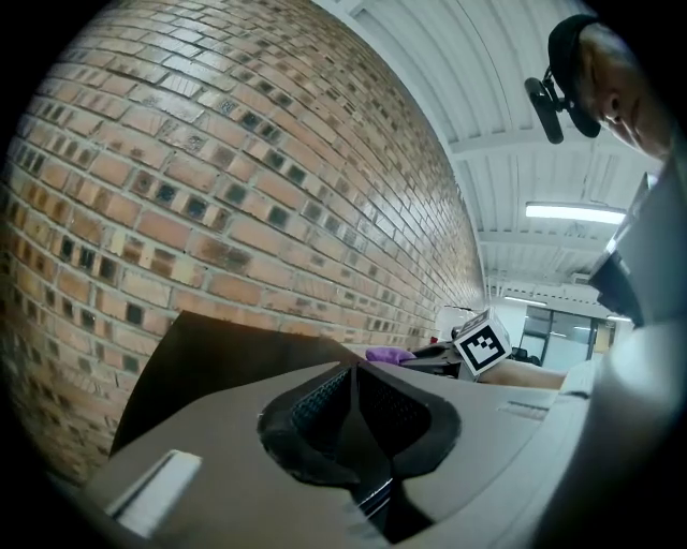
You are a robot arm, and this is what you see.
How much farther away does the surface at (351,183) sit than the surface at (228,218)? 18.9 cm
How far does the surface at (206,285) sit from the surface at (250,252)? 11.7 cm
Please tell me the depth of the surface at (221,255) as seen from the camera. 28.2 cm
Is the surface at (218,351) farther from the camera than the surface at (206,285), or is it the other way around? The surface at (206,285)
